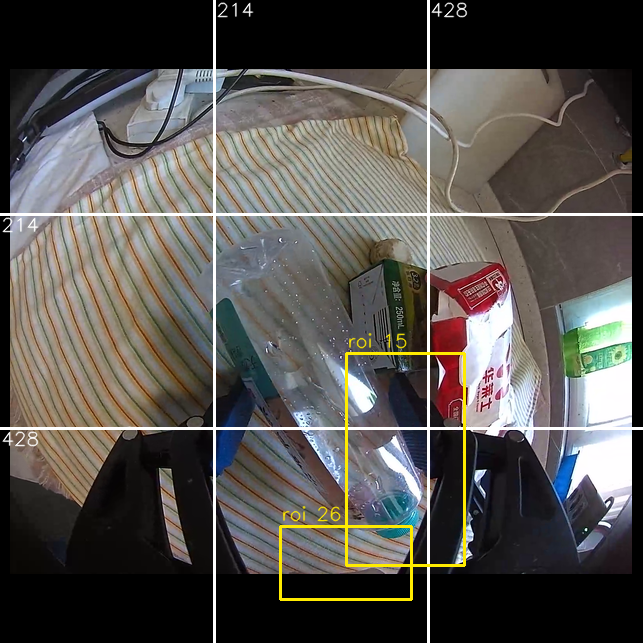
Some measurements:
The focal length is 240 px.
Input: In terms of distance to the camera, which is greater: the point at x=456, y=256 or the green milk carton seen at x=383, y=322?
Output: The point at x=456, y=256
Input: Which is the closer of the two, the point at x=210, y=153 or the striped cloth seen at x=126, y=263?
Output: The striped cloth seen at x=126, y=263
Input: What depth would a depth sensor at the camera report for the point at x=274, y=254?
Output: 9.7 centimetres
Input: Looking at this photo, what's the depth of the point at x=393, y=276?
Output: 12.8 centimetres
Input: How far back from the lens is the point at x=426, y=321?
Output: 12.5 centimetres
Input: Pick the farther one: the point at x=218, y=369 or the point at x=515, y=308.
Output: The point at x=515, y=308
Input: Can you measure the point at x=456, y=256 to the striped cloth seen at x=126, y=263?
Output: 30.9 centimetres
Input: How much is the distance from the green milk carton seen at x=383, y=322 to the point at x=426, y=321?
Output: 2.6 centimetres
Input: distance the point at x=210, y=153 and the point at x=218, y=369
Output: 15.3 centimetres
